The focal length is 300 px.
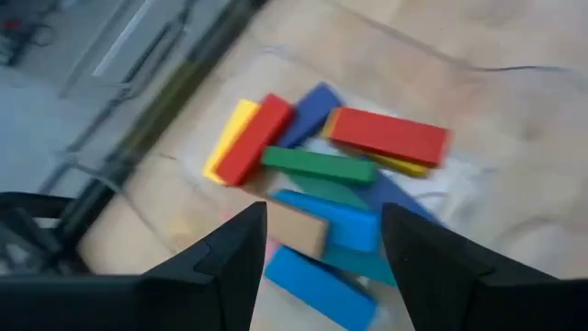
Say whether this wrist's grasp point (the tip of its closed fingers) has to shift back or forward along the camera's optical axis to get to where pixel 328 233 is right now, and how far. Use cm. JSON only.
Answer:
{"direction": "forward", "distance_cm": 8.1}

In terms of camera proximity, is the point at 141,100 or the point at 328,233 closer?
the point at 328,233

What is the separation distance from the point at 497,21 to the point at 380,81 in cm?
9.5

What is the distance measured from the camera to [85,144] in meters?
0.288

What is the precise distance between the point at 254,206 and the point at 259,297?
0.510 feet

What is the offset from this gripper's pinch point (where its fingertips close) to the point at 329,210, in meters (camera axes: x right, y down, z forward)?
(0.011, 0.008, 0.083)

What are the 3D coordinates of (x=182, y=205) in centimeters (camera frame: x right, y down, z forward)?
(-10.2, 3.3, 26.5)

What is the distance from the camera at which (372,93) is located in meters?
0.237

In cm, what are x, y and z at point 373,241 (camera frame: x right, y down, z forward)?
(4.7, 4.5, 18.2)

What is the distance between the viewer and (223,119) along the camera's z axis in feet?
0.886

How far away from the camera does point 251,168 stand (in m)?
0.224

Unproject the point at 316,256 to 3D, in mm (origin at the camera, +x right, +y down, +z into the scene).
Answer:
(12, 56, 186)

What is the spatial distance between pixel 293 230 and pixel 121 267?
183 mm

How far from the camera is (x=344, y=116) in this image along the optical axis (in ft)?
0.672

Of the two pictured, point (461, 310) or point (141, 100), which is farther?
point (141, 100)

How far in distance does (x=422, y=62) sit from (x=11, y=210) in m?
0.392

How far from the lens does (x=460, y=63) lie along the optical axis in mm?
223

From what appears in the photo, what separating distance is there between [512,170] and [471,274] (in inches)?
7.04

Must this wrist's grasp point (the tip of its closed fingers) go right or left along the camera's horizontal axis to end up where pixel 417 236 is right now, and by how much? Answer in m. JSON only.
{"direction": "right", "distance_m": 0.022}

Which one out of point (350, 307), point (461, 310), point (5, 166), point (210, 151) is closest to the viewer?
point (461, 310)

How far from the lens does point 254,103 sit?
0.800 ft

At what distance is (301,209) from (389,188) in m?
0.059

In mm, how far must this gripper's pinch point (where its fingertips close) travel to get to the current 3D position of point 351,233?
83

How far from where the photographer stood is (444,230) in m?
0.081

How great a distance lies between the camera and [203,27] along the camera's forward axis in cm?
27.5

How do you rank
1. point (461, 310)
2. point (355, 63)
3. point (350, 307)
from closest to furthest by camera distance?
point (461, 310)
point (350, 307)
point (355, 63)

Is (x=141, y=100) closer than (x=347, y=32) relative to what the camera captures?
No
